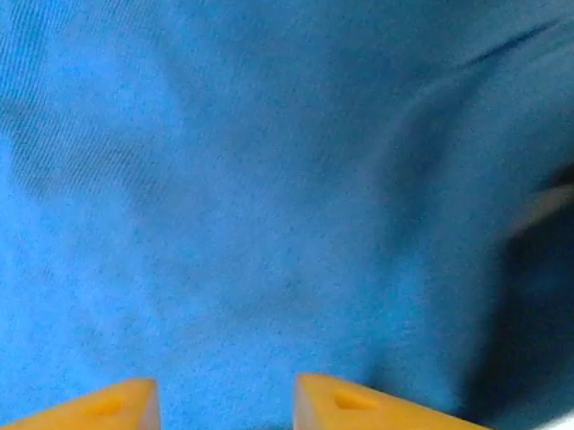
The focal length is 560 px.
Is the blue cloth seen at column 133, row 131 to your left, gripper-wise? (Y/N) Answer: Y
Compute the distance along the gripper's forward axis from the finger tips to the blue cloth. (Unit: centimetres) Answer: 8.6 cm
Find the gripper-frame vertical offset from the pointing axis to the blue cloth. (Unit: centimetres) Answer: 1.8 cm up
